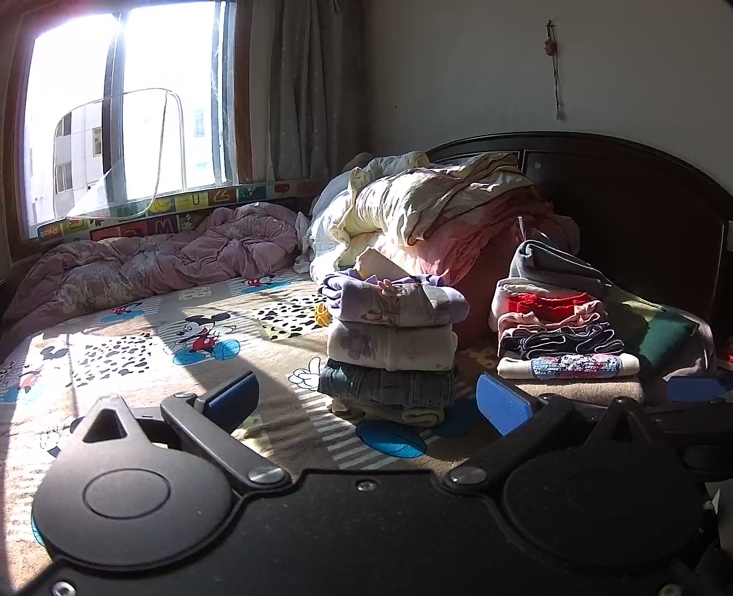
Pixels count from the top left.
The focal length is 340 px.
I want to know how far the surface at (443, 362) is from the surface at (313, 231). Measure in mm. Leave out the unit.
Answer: 948
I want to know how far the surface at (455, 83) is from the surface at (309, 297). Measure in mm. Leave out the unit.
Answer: 1122
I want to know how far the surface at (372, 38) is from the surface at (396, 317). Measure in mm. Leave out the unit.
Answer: 1900
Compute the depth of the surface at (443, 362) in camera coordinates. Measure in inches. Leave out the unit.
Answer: 20.2
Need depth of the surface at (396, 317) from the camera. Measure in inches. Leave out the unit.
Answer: 21.0
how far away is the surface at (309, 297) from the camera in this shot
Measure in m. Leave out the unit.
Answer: 1.135
